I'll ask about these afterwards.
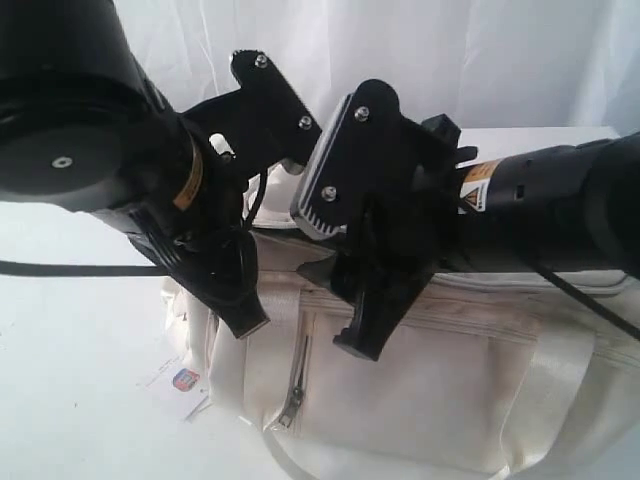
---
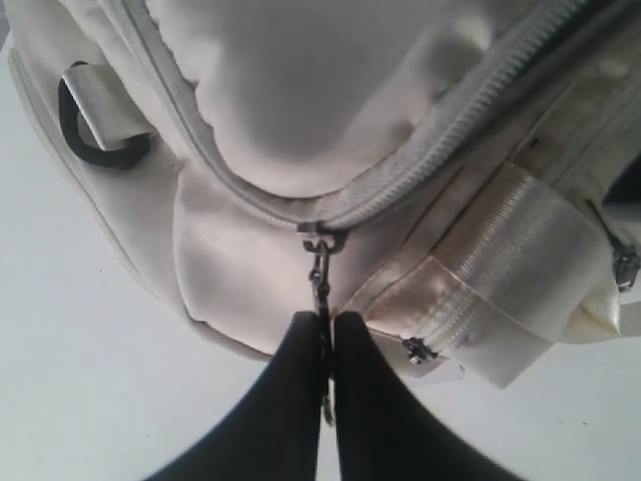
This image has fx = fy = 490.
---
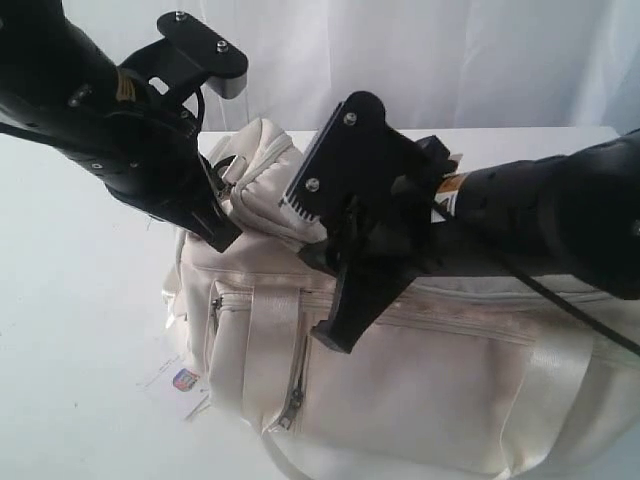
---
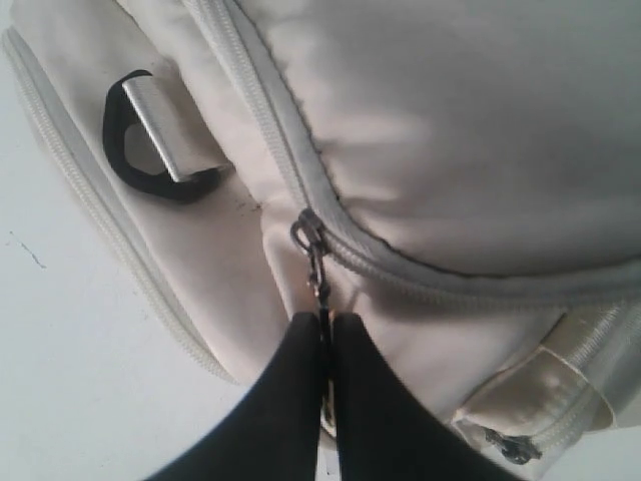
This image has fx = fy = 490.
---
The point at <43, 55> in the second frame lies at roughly 220 mm from the camera.
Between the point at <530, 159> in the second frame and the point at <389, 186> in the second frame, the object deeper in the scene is the point at <530, 159> in the second frame.
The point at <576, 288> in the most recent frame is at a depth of 133 mm.
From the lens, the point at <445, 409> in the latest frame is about 146 mm away.
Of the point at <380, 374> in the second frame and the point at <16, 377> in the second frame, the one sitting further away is the point at <16, 377> in the second frame.
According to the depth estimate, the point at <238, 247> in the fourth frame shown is 165 mm from the camera.
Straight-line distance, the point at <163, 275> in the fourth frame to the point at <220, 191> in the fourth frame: 35 mm.
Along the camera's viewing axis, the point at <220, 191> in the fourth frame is 174 mm out.
